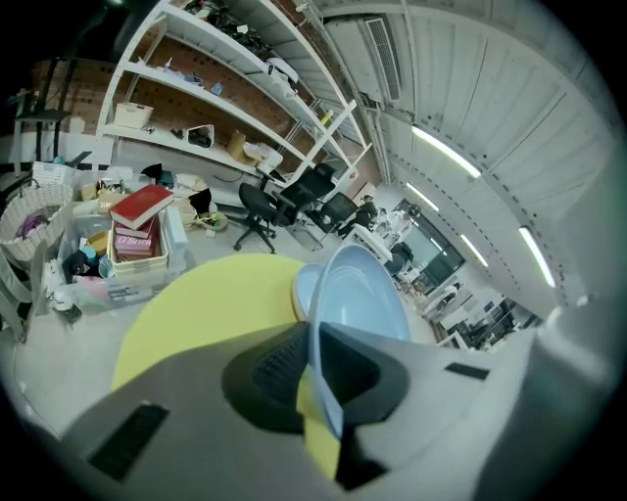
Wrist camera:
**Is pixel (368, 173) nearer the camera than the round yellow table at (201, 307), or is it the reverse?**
The round yellow table at (201, 307).

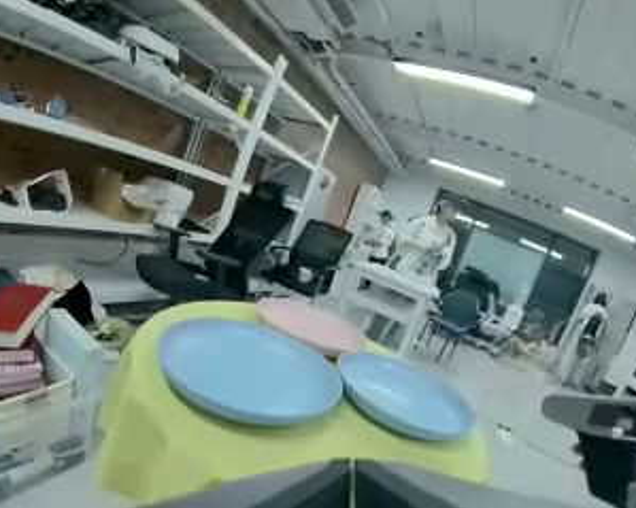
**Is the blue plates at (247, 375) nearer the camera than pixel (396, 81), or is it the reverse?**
The blue plates at (247, 375).

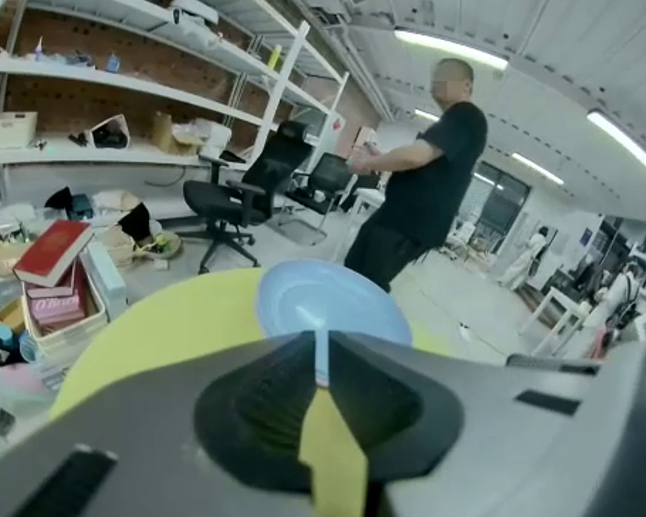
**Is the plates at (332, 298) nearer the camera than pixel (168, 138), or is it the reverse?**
The plates at (332, 298).

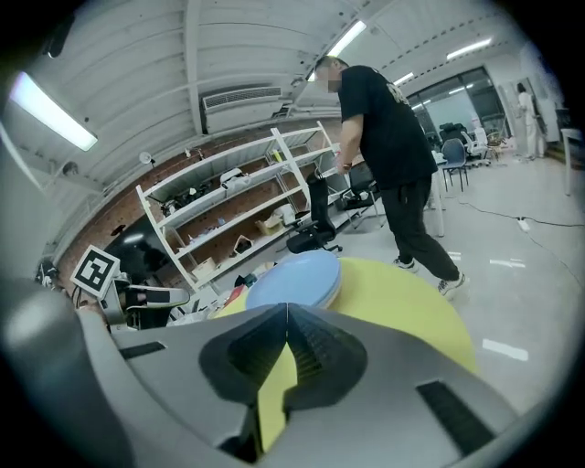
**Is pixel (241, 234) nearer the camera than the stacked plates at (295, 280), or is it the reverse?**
The stacked plates at (295, 280).

